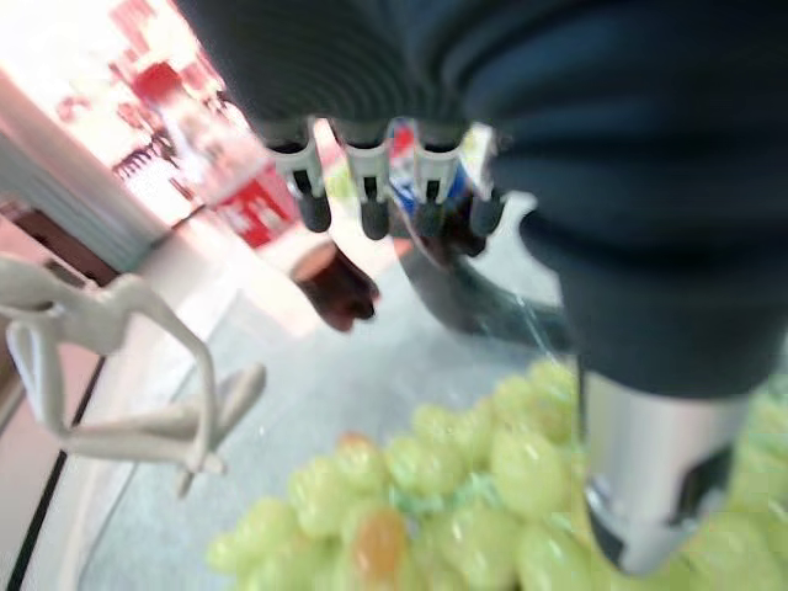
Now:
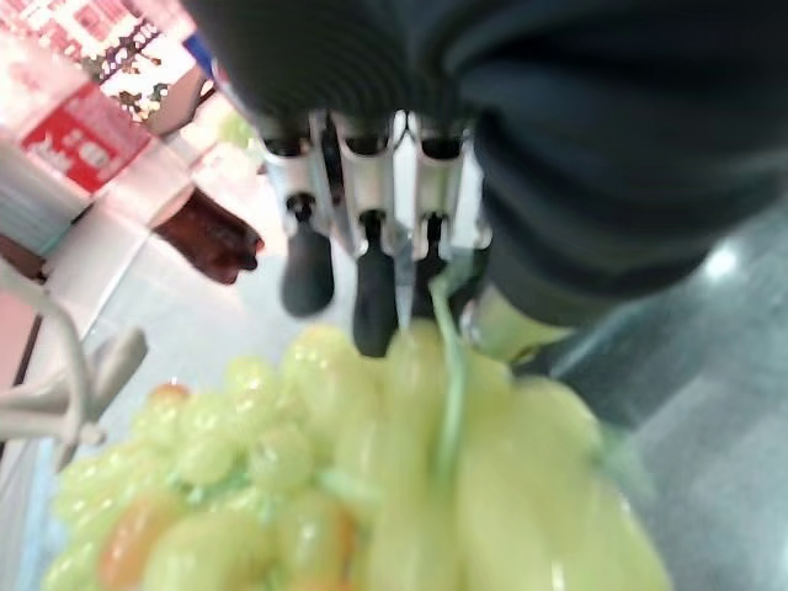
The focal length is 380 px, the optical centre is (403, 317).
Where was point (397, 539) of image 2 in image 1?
out of view
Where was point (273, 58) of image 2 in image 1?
on the gripper
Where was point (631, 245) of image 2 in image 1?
on the gripper
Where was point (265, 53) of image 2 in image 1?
on the gripper
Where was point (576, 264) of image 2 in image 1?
on the gripper
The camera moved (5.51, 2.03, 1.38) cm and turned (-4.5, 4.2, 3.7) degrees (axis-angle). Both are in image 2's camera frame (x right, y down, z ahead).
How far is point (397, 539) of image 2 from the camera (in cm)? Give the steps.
Same point in image 1: out of view, so can't triangulate
Depth ≈ 9.6 cm
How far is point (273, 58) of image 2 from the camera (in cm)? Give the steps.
Same point in image 1: it moves with the camera, so can't triangulate
Depth ≈ 6.2 cm
